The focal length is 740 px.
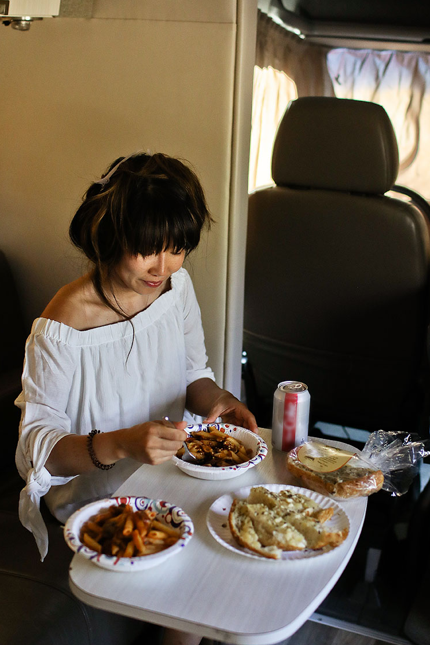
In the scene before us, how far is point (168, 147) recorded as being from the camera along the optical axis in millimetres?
2181

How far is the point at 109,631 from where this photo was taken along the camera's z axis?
1.62 meters

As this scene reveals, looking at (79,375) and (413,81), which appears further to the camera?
(413,81)

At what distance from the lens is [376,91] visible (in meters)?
4.52

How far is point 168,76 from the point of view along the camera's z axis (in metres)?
2.13

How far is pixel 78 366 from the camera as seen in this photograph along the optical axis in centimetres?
170

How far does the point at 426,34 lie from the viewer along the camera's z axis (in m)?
4.03

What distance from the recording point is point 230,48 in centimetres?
205

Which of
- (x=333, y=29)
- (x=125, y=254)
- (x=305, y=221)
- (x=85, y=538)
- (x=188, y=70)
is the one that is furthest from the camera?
(x=333, y=29)

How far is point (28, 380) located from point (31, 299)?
2.87 feet

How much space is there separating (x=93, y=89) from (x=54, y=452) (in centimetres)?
119

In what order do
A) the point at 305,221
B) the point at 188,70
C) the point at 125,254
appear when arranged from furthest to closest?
the point at 305,221
the point at 188,70
the point at 125,254

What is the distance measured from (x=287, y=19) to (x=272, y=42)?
0.17 meters

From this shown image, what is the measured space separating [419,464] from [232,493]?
1.42 ft

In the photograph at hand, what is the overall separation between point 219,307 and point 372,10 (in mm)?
2528

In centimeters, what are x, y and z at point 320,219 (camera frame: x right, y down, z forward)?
(41, -40, 283)

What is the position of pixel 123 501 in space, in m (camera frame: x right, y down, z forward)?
(-0.16, 0.32, 1.31)

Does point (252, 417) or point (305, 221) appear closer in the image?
point (252, 417)

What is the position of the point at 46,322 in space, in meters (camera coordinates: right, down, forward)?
(-0.38, 0.00, 1.66)

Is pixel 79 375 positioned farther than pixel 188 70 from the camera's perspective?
No

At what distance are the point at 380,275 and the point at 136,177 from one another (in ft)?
4.69

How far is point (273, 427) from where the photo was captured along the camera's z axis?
1619 mm

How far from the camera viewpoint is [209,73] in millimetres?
2080
